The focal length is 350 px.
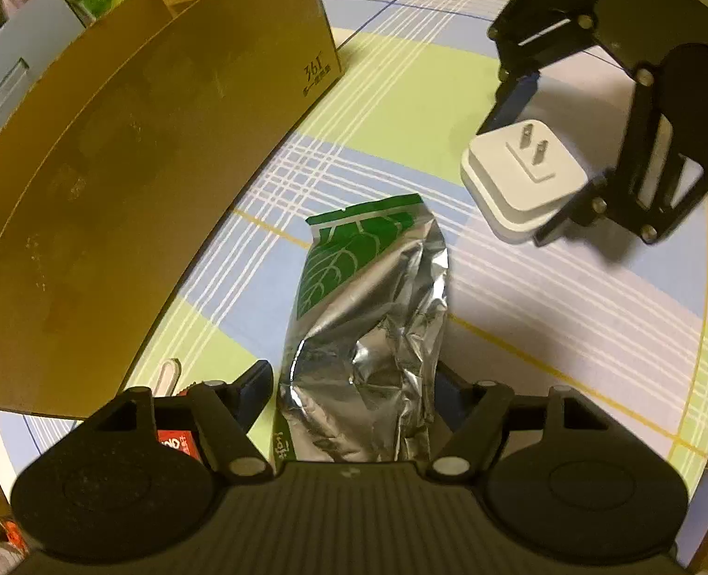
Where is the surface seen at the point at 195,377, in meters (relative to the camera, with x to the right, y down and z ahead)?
(-0.096, 0.055, 0.190)

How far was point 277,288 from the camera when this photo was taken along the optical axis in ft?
0.654

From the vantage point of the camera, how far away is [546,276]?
0.167 m

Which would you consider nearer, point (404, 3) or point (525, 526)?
point (525, 526)

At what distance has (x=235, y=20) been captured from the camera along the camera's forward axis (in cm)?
14.1

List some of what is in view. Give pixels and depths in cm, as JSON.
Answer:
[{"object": "crumpled silver foil pouch", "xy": [366, 312], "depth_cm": 12.4}, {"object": "adapter", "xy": [520, 186], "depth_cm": 15.6}, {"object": "large brown cardboard box", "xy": [142, 172], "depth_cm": 14.8}]

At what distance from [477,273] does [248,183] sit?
166 millimetres

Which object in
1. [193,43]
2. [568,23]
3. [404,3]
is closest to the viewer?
[568,23]

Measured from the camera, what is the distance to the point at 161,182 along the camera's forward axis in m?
0.163

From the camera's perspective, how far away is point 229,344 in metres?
0.194

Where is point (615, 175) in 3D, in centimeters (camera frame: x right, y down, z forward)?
(11.0, -4.6, 11.0)

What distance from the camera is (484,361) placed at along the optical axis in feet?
0.527

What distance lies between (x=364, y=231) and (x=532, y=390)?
4.43 inches

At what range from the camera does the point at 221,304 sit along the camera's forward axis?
0.204 m

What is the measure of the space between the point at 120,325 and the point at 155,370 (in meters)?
0.039

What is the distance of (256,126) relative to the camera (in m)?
0.206

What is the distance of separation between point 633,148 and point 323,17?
217 millimetres

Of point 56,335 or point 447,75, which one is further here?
point 447,75
